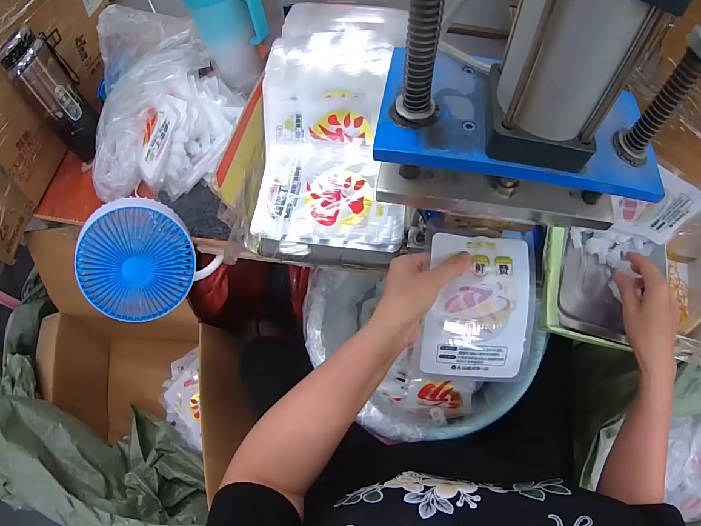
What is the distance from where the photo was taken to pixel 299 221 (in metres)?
0.461

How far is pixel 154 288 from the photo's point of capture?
44.8cm

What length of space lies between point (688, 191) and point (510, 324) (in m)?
0.272

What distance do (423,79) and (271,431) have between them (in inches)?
12.28

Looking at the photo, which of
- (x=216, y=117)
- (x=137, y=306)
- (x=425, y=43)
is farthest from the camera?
(x=216, y=117)

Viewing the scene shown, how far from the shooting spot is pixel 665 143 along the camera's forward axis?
0.273 meters

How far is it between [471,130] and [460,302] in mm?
195

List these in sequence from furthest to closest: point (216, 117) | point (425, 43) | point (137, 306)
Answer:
point (216, 117) > point (137, 306) > point (425, 43)

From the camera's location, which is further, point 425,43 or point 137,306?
point 137,306

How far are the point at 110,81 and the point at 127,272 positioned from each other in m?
0.412

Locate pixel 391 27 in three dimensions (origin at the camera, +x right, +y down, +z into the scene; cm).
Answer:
(4.7, -33.6, 45.3)

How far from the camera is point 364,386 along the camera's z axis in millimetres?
341

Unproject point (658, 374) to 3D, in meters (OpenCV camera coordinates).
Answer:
(0.313, 0.127, 0.275)

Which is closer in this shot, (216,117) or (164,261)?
(164,261)

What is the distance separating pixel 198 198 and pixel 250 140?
4.97 inches

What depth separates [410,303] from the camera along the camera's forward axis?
351mm

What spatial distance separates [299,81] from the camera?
18.80 inches

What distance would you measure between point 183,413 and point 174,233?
58.9 cm

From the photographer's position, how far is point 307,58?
18.61 inches

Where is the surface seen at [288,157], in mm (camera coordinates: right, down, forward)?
(-87, -139, 484)

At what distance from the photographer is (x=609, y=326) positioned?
410 mm

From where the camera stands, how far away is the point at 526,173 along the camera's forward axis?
9.12 inches
